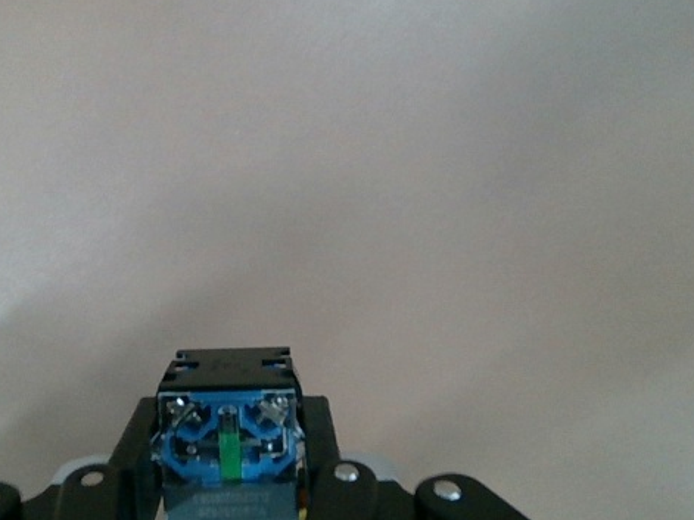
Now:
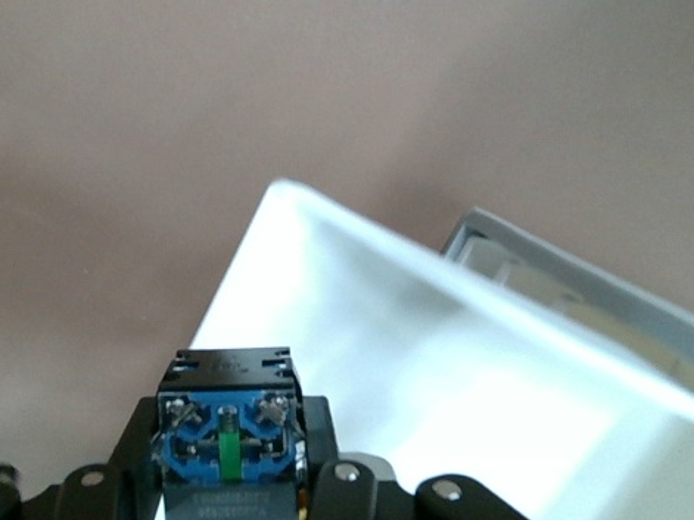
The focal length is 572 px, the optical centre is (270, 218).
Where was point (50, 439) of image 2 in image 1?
out of view
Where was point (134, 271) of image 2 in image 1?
hidden
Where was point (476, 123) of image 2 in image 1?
[387, 436]
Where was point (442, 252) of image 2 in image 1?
out of view
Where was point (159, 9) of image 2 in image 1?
[116, 315]
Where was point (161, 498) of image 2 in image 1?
on the gripper
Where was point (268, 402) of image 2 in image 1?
moved
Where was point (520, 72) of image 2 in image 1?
[429, 401]
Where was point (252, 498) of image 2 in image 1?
moved
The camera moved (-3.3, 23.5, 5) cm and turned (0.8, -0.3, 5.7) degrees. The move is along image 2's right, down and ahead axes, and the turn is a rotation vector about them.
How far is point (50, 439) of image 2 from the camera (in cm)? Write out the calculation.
Match in image 1: out of view, so can't triangulate
Estimated depth ≈ 45.9 cm
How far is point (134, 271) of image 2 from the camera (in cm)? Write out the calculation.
Match in image 1: hidden, so can't triangulate
Estimated depth ≈ 42.8 cm
